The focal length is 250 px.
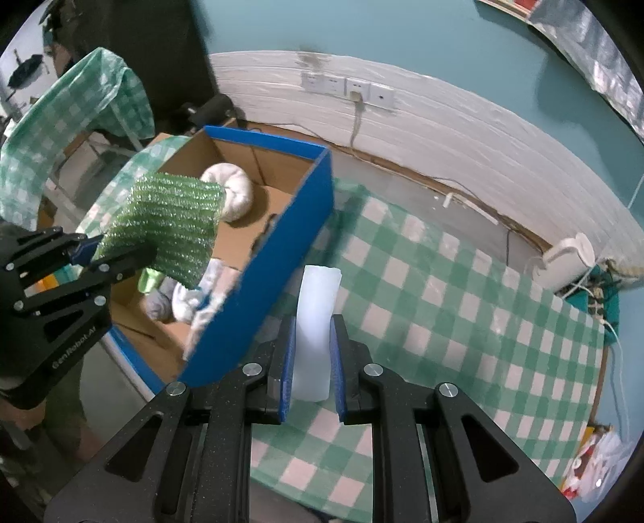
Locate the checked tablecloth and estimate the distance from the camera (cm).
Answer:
(463,322), 27.7 cm

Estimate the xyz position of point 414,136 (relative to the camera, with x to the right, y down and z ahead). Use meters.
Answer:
(0.345, -0.414, 0.705)

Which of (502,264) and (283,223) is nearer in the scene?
(283,223)

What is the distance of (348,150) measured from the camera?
90.7cm

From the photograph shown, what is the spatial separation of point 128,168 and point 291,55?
0.645 metres

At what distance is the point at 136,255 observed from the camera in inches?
5.26

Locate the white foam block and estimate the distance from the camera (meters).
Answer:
(316, 322), 0.118 meters

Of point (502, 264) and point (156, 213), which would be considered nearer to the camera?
point (156, 213)

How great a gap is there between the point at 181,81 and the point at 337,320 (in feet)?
3.793

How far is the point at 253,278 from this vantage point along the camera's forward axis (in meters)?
0.215

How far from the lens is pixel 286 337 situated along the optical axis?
0.318ft

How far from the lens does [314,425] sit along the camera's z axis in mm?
233

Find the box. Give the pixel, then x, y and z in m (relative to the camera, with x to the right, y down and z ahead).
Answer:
(281, 257), at (-0.030, -0.003, 0.256)

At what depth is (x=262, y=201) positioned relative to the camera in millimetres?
375

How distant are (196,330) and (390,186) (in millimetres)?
801

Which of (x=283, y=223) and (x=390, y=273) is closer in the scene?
(x=283, y=223)

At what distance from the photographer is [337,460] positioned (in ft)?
0.695

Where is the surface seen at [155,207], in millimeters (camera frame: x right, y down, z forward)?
(-104, -36, 140)

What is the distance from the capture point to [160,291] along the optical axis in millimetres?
296

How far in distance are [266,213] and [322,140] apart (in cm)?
72.4
